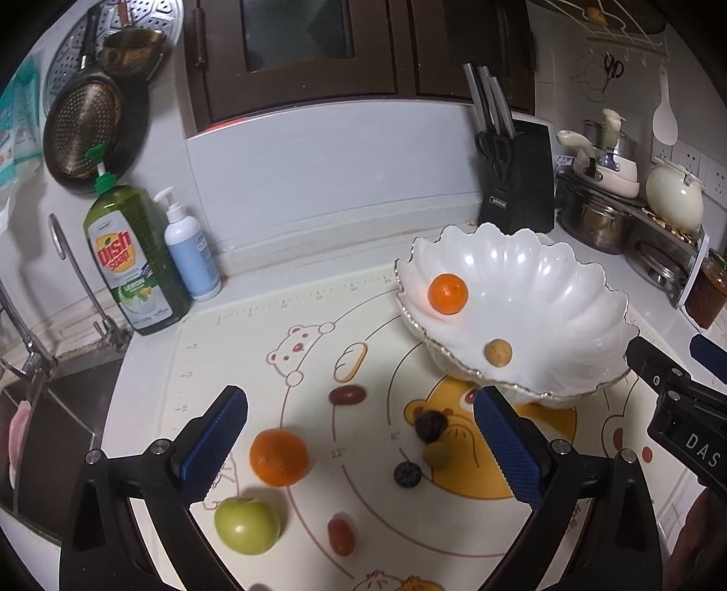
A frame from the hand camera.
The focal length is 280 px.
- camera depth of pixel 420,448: 0.211 m
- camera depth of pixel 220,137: 0.325 m
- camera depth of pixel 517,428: 0.075 m
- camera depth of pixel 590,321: 0.263 m
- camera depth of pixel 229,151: 0.344 m
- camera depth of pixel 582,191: 0.420 m
